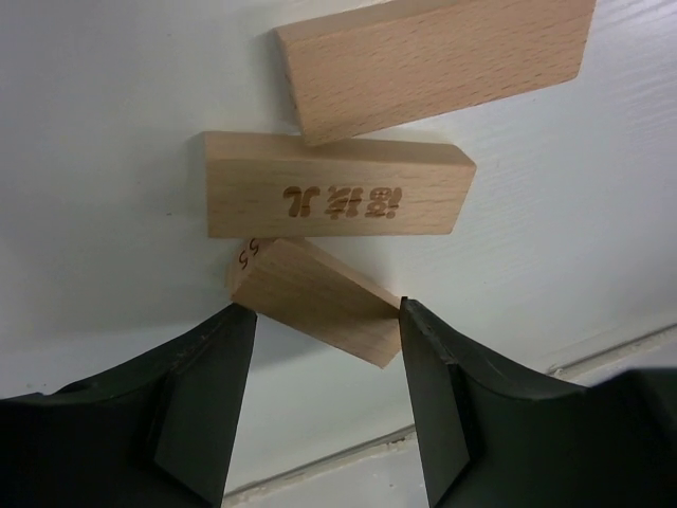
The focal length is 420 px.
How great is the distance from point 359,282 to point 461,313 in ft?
0.25

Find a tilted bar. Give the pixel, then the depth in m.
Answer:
(317, 302), 0.127 m

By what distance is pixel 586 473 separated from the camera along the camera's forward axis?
0.136 ft

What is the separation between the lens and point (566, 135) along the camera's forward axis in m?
0.14

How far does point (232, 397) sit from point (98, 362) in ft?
0.21

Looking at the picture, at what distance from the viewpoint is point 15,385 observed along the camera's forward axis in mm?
145

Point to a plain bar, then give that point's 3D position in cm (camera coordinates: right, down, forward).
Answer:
(434, 64), at (2.2, -4.5, 9.7)

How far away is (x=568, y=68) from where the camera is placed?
0.353ft

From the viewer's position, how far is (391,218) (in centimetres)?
12.3

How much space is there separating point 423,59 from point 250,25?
4.1 centimetres

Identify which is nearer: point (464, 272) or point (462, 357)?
point (462, 357)

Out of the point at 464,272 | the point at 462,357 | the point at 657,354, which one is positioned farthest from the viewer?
the point at 657,354

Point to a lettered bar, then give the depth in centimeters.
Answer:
(339, 185), 11.2 centimeters

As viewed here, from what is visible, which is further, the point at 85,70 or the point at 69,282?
the point at 69,282

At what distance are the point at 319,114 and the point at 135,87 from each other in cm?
4.3

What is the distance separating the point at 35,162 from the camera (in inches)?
3.96

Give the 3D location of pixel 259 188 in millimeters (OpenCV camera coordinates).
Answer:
(-21, -17, 107)

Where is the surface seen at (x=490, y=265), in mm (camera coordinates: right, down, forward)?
(60, 4, 169)

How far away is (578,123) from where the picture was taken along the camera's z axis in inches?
5.33

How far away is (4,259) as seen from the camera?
0.11m
